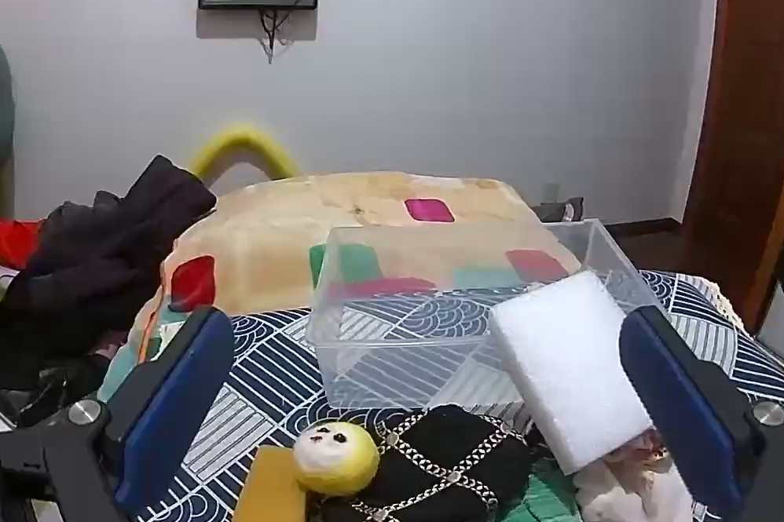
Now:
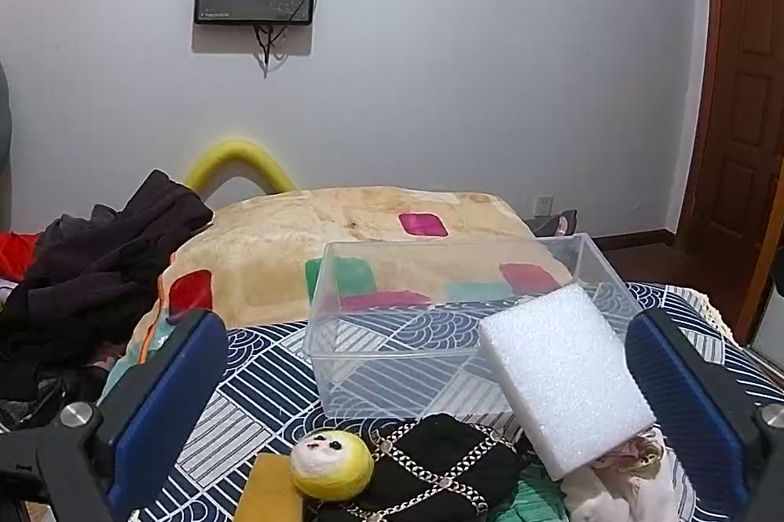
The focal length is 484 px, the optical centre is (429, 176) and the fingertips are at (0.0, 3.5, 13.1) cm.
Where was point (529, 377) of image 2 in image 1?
[540, 367]
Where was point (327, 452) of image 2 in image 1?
[331, 445]
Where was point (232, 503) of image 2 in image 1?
[232, 497]
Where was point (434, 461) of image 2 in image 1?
[441, 454]
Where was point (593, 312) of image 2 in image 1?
[605, 299]
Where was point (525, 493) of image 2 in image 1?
[536, 487]
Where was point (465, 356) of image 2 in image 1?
[473, 345]
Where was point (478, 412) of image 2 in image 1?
[487, 402]
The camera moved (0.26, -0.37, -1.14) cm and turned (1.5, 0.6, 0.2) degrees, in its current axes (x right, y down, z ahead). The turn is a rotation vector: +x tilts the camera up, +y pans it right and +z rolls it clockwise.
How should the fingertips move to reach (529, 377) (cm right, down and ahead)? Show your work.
In image 1: (540, 367)
Lens distortion: too large to triangulate
Depth ≈ 26.3 cm
Right of the camera ≈ 5.9 cm
Down from the camera ≈ 11.8 cm
Offset = (right, down, depth) − fingertips = (5.9, 11.8, 26.3) − (0.0, 3.5, 13.1) = (5.9, 8.3, 13.2) cm
Would the fingertips close on that exact spot? no
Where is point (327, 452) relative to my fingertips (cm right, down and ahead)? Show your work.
In image 1: (331, 445)
Lens distortion: too large to triangulate
Depth ≈ 23.4 cm
Right of the camera ≈ -5.7 cm
Down from the camera ≈ 15.4 cm
Offset = (right, down, depth) − fingertips = (-5.7, 15.4, 23.4) − (0.0, 3.5, 13.1) = (-5.7, 11.9, 10.3) cm
Would the fingertips close on that exact spot? no
